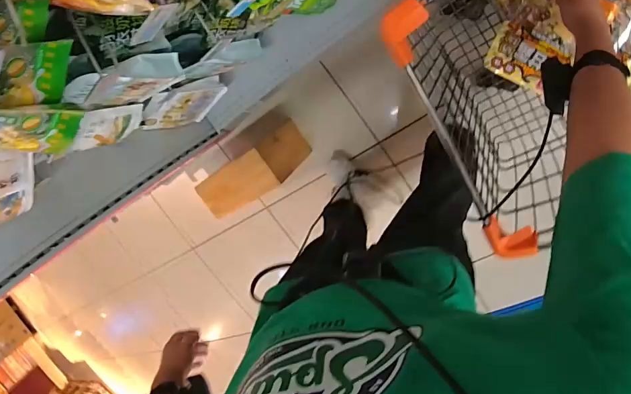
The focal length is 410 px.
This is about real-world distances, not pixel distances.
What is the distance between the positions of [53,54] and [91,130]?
59.0 centimetres

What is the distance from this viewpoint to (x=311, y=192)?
60.34 inches

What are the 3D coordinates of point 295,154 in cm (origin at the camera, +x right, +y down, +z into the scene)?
(-6.9, -14.4, 141.1)

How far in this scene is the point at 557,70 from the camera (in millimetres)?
421

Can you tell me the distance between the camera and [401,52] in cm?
48.0

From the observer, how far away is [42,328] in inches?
161.34

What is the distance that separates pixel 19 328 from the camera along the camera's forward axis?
4028 millimetres

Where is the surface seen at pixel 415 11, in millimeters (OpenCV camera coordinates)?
(123, -221, 451)

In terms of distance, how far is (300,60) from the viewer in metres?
1.26

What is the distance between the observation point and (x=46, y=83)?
0.41 m

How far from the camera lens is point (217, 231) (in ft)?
6.00

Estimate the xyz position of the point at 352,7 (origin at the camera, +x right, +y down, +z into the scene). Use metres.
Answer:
(0.113, -0.544, 1.102)

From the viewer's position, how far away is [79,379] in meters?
4.35
